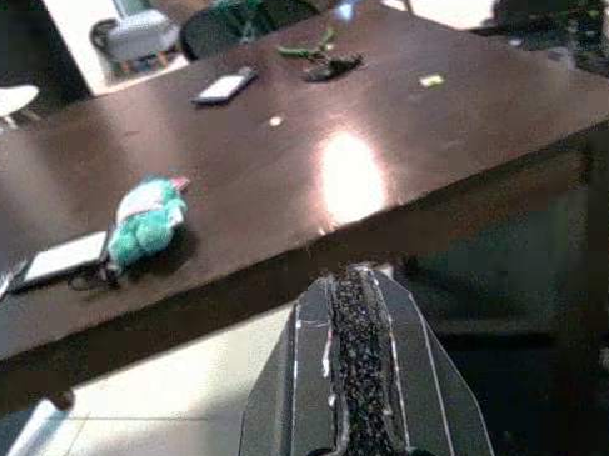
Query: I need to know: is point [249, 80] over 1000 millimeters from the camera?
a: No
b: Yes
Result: a: No
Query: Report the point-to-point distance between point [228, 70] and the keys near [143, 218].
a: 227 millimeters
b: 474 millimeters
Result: b: 474 millimeters
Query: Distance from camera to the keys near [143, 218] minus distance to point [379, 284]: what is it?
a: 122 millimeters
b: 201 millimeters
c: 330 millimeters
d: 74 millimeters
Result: c: 330 millimeters
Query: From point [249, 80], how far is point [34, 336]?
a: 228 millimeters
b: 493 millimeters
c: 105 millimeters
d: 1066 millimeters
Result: b: 493 millimeters
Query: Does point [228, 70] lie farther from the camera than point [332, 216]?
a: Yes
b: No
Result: a: Yes
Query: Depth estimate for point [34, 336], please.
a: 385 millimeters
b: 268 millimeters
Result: a: 385 millimeters
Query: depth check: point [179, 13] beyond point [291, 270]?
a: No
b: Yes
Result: b: Yes
